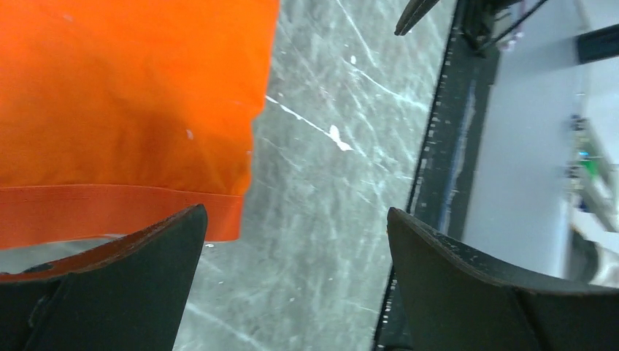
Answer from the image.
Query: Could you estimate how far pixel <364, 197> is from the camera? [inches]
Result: 12.7 in.
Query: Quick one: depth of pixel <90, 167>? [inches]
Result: 6.8 in.
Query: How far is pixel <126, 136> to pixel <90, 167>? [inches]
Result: 1.0 in.
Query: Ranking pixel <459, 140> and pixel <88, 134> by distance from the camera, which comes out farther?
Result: Pixel <459, 140>.
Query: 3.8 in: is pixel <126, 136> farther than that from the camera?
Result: Yes.
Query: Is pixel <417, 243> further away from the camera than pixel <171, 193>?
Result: No.
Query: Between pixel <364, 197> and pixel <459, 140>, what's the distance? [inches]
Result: 7.5 in.
